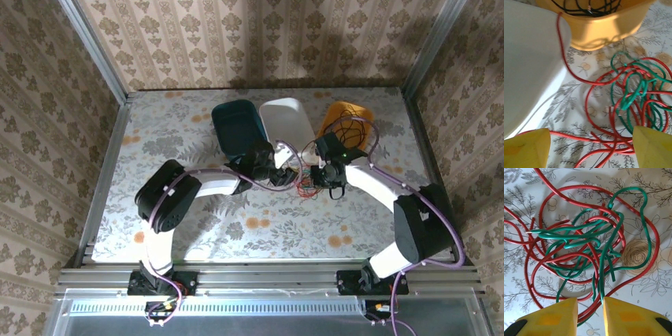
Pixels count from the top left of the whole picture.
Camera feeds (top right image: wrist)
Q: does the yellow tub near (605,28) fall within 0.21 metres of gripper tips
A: Yes.
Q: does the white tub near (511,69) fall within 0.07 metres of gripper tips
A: No.
